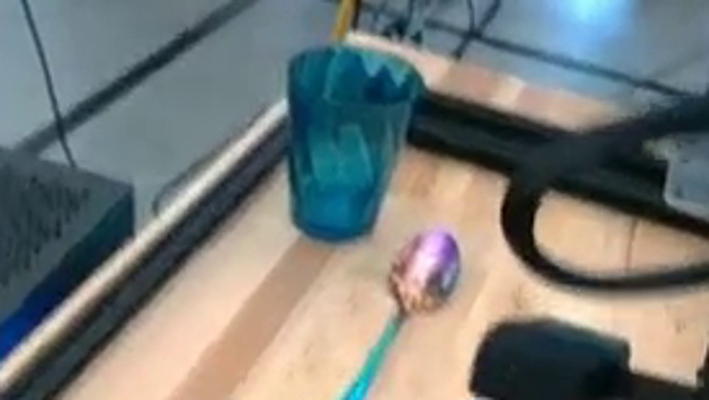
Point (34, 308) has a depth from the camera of seventy-three centimetres.
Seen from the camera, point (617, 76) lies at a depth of two hundred sixty-eight centimetres.
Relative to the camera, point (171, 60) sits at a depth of two hundred forty-two centimetres.
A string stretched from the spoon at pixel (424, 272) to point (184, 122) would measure one hundred sixty-nine centimetres.
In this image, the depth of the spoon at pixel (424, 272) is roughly fifty-four centimetres.
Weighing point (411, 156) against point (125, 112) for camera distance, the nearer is point (411, 156).
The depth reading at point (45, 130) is two hundred three centimetres.
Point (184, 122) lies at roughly two hundred fifteen centimetres from the camera.
